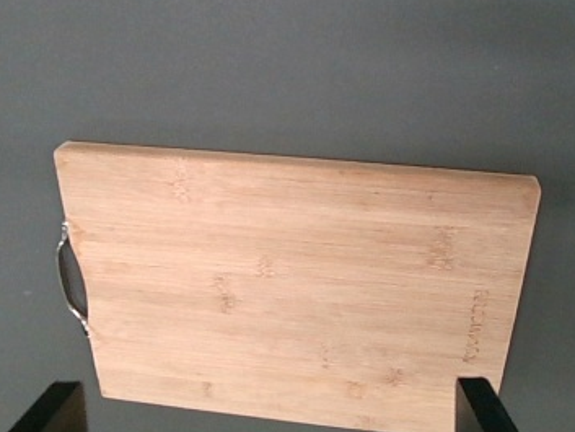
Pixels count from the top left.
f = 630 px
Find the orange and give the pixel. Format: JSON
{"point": null}

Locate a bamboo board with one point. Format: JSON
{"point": [295, 286]}

